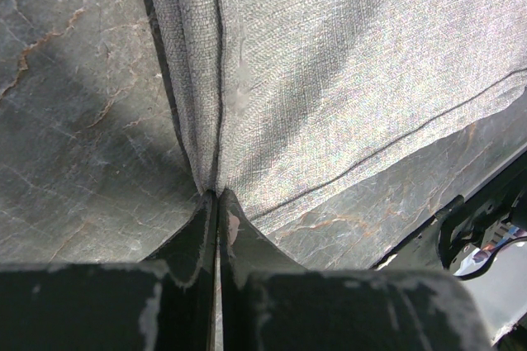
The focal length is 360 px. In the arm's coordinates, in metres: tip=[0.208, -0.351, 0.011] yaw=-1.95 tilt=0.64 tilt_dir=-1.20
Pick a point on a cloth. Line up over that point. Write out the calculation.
Cloth: pixel (342, 55)
Where the gripper would land: (214, 193)
Offset right in the image ≈ 0.059 m
Offset up in the image ≈ 0.052 m
Image right, in the arm's axes = (cos(yaw), sin(yaw)) = (cos(-1.95), sin(-1.95)) = (-0.370, -0.929)
Image up, in the arm's axes = (-sin(yaw), cos(yaw)) = (0.929, -0.370)
Move = offset right × image right + offset up × image up = 0.059 × (-0.370, -0.929) + 0.052 × (0.929, -0.370) = (0.026, -0.074) m
Goal = tip + move = (0.208, -0.351) + (0.026, -0.074) = (0.234, -0.425) m
Distance to move = √(0.026² + (-0.074)²) = 0.078 m
Already lined up (within 0.02 m)? 0.078 ≥ 0.02, so no
